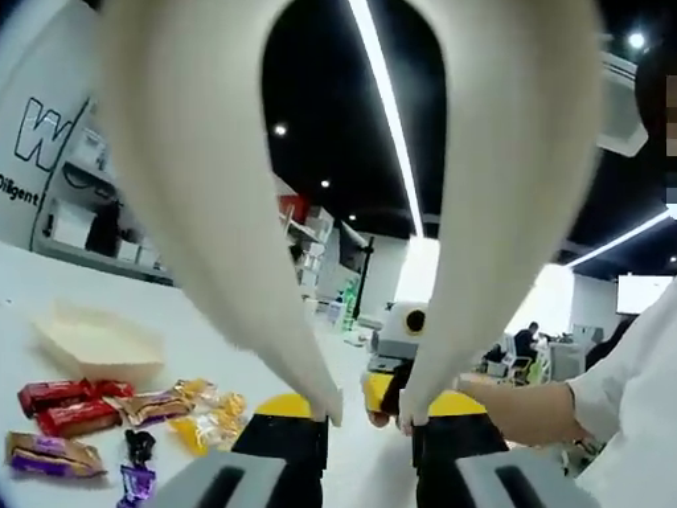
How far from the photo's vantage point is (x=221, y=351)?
19.32 inches

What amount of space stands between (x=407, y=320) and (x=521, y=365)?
4.78m

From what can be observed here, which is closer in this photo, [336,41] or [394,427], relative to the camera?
[394,427]

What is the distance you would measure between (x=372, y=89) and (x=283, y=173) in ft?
8.02

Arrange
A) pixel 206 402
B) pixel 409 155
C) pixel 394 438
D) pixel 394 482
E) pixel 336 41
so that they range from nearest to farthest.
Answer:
pixel 394 482 < pixel 206 402 < pixel 394 438 < pixel 336 41 < pixel 409 155

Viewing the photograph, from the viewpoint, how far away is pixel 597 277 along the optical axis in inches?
165.16

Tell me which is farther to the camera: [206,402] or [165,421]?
[206,402]

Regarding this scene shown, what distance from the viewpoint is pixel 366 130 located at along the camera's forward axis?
3103 mm

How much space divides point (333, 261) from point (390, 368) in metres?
5.05

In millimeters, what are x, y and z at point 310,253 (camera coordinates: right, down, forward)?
(-470, -13, 4596)

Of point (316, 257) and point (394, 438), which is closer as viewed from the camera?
point (394, 438)

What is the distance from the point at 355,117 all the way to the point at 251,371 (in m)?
3.05

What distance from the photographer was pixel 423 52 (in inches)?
70.26

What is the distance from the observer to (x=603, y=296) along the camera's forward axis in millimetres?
3952

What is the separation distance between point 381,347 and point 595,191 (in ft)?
12.89

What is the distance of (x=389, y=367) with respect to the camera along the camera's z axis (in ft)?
0.78

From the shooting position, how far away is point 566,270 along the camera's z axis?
4377mm

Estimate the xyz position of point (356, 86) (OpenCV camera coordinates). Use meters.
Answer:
(0.134, -1.671, 2.431)

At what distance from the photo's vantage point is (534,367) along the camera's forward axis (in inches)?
126.90

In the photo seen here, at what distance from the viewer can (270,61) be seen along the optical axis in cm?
223.8

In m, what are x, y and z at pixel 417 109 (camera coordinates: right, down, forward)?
(0.761, -1.490, 2.498)

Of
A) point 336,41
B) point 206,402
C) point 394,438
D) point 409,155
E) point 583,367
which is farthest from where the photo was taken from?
point 409,155

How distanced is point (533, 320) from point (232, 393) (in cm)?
565.3
